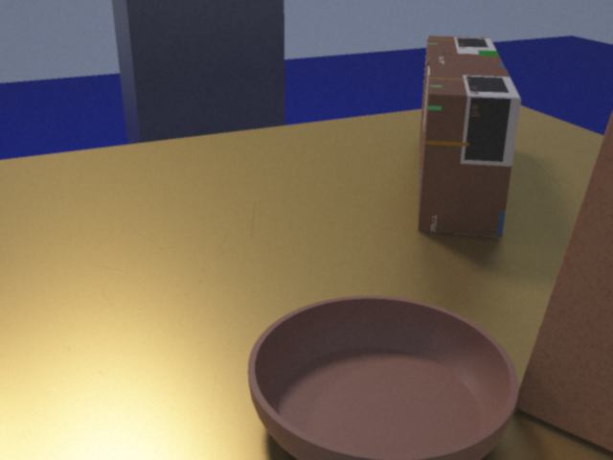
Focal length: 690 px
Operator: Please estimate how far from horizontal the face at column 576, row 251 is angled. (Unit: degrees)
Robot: 62
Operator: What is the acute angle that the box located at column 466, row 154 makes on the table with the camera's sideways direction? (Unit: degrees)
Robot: 81
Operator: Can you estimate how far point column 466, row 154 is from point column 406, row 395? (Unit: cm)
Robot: 23
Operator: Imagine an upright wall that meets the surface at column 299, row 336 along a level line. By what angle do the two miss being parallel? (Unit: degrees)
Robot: 23
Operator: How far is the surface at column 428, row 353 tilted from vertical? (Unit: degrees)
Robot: 49
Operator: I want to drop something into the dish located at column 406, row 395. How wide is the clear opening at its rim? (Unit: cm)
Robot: 12
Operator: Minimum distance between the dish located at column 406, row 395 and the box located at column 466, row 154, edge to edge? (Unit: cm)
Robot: 16
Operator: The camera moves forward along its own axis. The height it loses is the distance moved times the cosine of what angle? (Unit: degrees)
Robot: 65
